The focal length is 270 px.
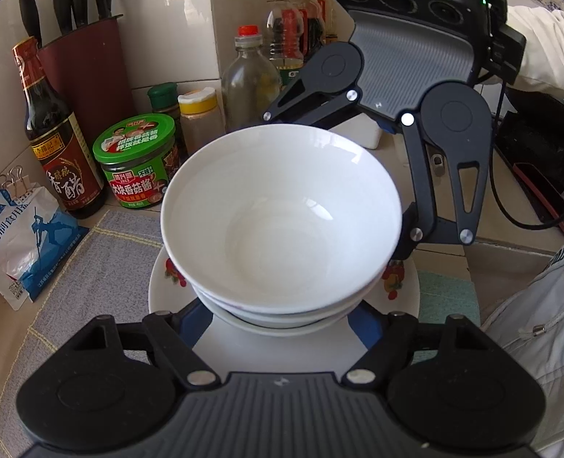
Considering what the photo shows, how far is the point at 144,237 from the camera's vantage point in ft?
0.848

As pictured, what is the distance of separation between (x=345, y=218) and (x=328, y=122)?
67 millimetres

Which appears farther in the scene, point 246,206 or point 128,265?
point 128,265

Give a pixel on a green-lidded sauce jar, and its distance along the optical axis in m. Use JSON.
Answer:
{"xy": [139, 161], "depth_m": 0.249}

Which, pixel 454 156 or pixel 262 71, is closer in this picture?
pixel 454 156

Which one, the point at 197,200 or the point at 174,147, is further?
the point at 174,147

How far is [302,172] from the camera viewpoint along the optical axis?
0.155 m

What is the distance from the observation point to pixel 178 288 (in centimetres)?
18.4

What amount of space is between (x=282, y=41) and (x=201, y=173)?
310 mm

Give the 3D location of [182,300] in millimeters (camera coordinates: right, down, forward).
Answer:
(-72, 52, 183)

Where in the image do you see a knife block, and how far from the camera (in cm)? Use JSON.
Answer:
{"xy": [87, 63], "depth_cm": 22.0}

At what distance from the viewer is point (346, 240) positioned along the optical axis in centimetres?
14.2

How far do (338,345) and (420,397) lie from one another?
13.2 cm

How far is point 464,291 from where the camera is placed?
0.655 feet

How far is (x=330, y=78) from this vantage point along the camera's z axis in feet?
0.513

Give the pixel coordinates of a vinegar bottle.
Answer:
(55,134)

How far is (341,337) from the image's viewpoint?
0.577ft

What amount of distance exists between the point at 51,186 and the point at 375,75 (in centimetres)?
36.1

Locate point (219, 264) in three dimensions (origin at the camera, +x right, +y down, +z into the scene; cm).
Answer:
(-3.0, 1.7, 12.9)

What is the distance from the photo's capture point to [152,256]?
24.1 cm

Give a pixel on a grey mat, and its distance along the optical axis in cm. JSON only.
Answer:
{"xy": [87, 273], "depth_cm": 22.6}
